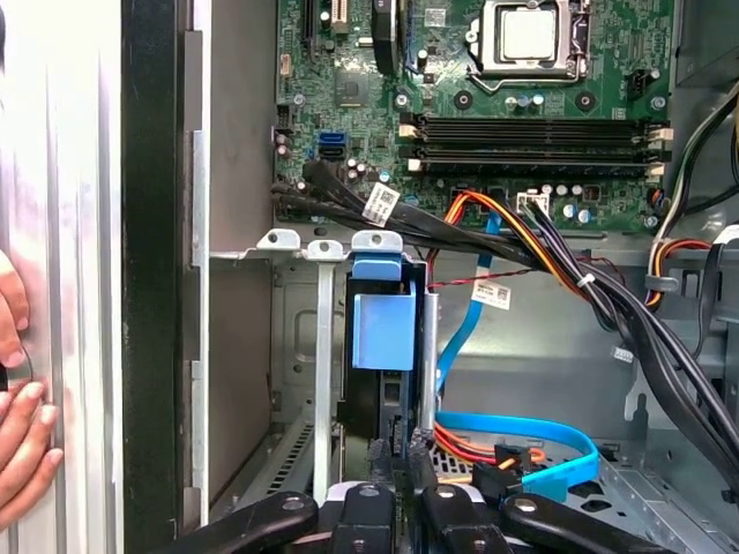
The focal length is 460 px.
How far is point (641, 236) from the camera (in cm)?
29.3
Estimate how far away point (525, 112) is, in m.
0.284
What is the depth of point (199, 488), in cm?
15.8
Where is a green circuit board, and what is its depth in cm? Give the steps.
Position in the image: (629, 29)
Endpoints: (293, 115), (666, 115)
Span in pixels = 666 - 293 = 373 px
Actual span ≈ 23.2 cm
Distance from the camera = focal length · actual span / span in pixels = 460 · 23.2 / 373 = 28.6 cm
